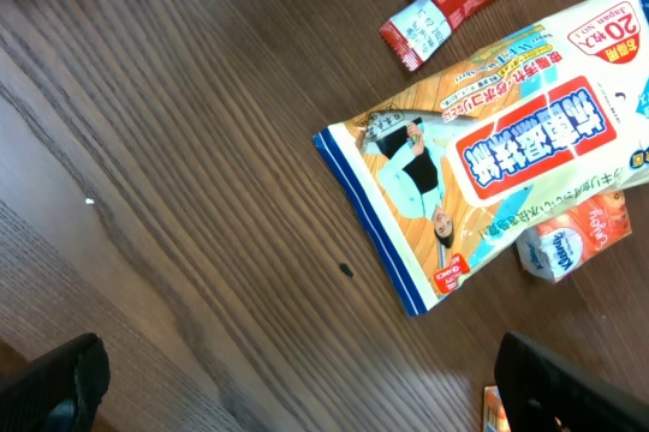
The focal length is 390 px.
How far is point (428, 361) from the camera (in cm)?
29.8
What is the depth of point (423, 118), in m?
0.234
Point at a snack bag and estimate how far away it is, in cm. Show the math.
Location: (543, 126)
Opposite edges: (479, 50), (566, 209)
Size in pixels = sqrt((566 - 479)^2 + (209 - 50)^2) = 181 px
True size: about 11.2 cm
Distance from the camera = focal length * true size / size in pixels = 390 * 11.2 / 181 = 24.1 cm
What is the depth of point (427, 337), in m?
0.294
